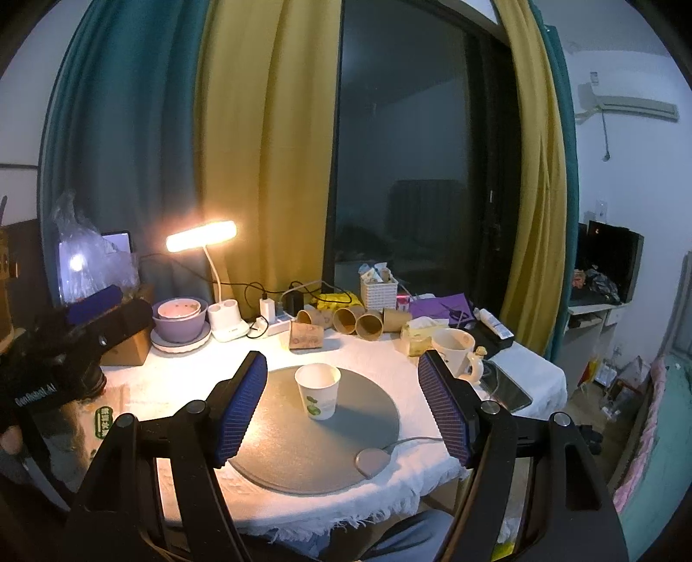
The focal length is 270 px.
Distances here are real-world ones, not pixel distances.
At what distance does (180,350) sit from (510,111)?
5.301 feet

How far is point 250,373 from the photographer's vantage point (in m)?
0.097

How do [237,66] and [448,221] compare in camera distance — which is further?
[448,221]

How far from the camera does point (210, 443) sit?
0.062 meters

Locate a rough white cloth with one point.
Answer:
(346,515)

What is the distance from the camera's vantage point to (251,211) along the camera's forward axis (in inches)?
26.57

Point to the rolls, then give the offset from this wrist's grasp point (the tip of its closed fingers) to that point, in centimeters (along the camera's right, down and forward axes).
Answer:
[368, 324], offset (7.0, 7.8, 58.5)

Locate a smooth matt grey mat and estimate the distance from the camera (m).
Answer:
[368, 428], 0.394 m

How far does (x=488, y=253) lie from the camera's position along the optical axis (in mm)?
1140

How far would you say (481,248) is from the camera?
3.797 ft

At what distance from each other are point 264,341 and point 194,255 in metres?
0.293

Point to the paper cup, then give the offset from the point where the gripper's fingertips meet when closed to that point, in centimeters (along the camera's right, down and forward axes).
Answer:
(317, 391), offset (-3.9, 13.1, 25.4)

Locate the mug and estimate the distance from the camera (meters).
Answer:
(452, 351), 0.488 meters

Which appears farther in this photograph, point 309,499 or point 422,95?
point 422,95

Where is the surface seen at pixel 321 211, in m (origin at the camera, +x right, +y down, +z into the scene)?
(-0.056, -0.192, 0.700)

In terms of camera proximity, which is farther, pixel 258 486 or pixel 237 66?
pixel 237 66

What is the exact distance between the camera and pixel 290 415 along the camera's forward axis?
0.417 metres

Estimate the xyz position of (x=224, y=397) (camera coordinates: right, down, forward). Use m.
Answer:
(-0.041, 0.040, 0.081)

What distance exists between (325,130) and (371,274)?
1.407ft

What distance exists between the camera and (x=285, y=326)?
28.28 inches

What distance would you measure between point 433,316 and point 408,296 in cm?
12.7

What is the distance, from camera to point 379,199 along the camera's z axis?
0.976 metres
